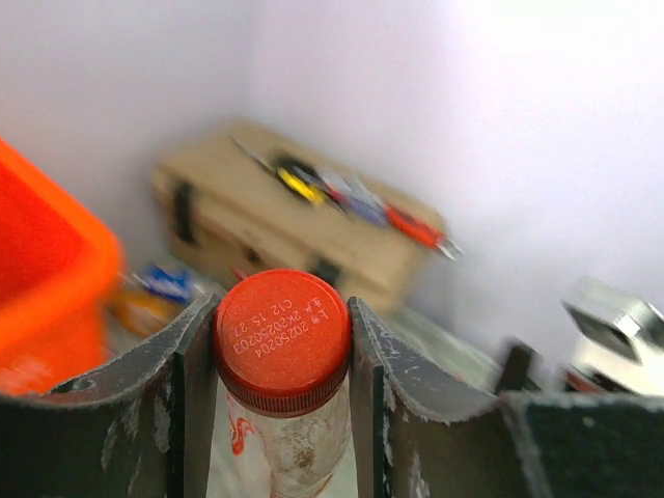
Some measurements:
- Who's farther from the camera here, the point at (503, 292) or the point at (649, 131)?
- The point at (503, 292)
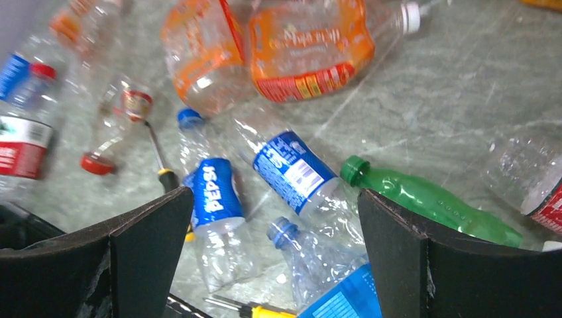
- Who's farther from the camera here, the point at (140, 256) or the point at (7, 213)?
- The point at (7, 213)
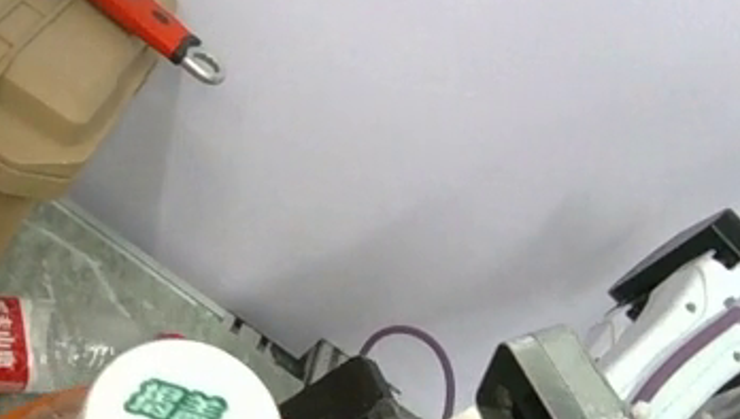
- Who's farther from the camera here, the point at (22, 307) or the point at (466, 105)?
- The point at (466, 105)
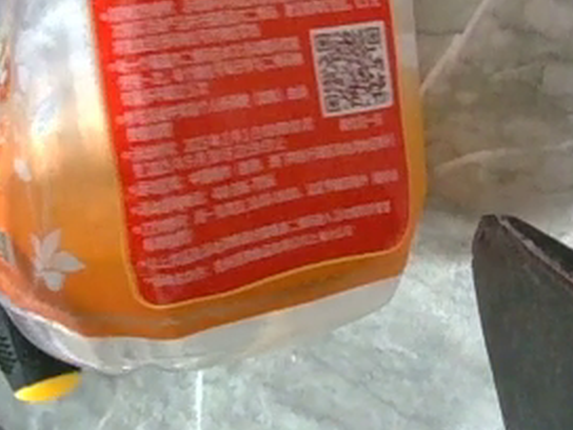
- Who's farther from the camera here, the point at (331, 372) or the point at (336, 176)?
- The point at (331, 372)
